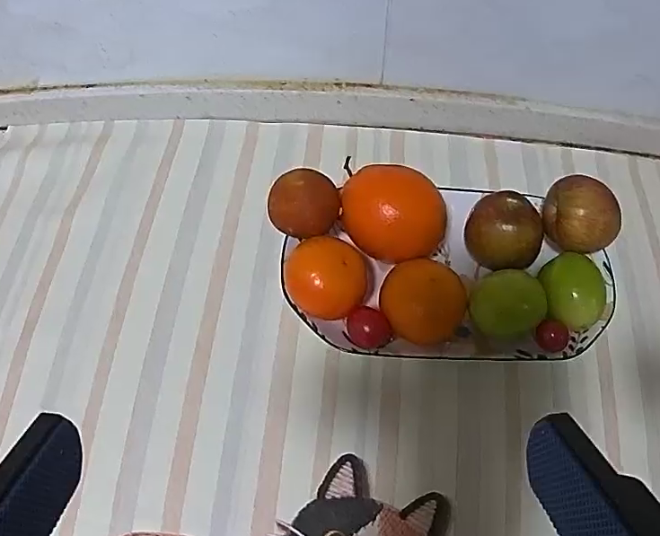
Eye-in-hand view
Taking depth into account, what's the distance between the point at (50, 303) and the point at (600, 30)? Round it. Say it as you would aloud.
twenty-one inches
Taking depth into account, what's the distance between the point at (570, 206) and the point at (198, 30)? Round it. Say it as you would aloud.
fourteen inches
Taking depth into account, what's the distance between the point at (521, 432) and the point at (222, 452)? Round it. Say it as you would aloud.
nine inches
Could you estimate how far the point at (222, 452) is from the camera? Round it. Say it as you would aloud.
fifteen inches
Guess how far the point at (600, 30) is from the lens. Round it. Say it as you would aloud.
seventeen inches
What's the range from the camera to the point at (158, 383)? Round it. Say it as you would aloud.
sixteen inches
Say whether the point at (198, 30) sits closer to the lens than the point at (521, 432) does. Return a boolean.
false
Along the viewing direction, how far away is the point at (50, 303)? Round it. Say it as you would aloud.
seventeen inches
